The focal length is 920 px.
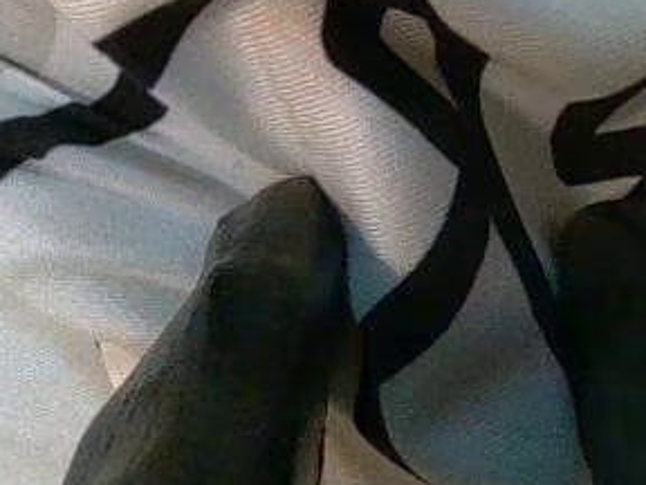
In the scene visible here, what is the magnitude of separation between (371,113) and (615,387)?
0.104ft

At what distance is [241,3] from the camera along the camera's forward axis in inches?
3.13

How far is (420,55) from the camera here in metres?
0.09

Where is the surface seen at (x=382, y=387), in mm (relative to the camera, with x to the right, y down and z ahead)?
(6, 14, 90)

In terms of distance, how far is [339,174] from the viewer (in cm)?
8.6

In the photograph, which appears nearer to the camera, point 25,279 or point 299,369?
point 299,369

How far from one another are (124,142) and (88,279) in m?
0.01

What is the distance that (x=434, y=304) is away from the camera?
0.284 feet

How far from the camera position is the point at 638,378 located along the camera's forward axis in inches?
2.92

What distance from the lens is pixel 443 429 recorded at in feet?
0.30

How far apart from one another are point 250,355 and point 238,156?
0.03 m

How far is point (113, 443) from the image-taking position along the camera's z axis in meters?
0.07

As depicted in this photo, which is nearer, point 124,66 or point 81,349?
point 124,66

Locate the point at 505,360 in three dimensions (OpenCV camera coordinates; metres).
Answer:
(0.018, 0.011, 0.089)

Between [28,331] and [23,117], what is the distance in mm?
27

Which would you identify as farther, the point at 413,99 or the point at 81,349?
the point at 81,349

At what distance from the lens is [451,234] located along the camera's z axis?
0.281 ft

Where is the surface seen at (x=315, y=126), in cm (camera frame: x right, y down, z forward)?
(-0.1, -1.1, 8.5)

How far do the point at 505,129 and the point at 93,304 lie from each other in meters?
0.05

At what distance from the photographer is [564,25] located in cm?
8.5
